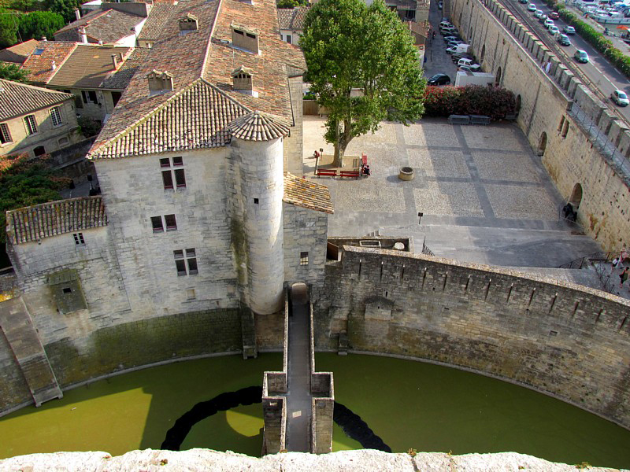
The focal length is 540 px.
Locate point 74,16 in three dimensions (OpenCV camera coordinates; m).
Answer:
(-32.25, -29.40, 73.00)

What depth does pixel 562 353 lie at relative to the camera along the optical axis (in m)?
22.6

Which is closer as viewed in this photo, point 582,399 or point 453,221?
point 582,399

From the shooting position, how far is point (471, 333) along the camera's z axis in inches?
937

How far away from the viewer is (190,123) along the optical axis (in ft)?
67.2

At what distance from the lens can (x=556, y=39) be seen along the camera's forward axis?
58438mm

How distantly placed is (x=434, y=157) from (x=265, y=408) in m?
25.7

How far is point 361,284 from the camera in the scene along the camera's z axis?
23734 mm

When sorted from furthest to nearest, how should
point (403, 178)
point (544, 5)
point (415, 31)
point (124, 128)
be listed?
point (544, 5) > point (415, 31) > point (403, 178) > point (124, 128)

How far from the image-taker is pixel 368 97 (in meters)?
34.8

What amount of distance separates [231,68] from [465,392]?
17549mm

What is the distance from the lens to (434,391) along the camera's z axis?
944 inches

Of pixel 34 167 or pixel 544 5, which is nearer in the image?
pixel 34 167

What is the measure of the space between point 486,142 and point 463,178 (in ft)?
21.7

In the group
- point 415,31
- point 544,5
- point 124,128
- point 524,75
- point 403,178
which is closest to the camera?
point 124,128

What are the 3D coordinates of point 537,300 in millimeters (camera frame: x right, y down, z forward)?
(8936, 2610, 21875)

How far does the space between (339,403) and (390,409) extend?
7.06 feet

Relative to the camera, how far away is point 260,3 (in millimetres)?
33406

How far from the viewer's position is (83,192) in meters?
33.1

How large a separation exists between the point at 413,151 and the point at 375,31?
10.2 metres

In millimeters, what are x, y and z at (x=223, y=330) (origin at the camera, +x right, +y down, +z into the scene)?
(-4261, 4408, 25297)

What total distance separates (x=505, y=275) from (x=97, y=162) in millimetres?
16205
